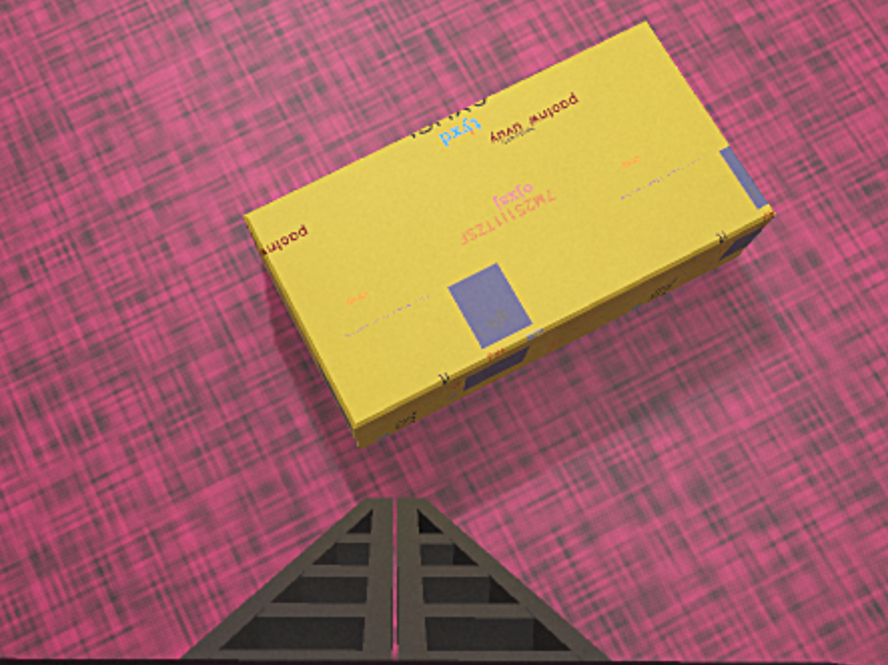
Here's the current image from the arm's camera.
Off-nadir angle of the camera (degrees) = 18
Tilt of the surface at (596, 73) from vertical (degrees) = 90
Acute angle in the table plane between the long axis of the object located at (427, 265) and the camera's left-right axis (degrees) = 28
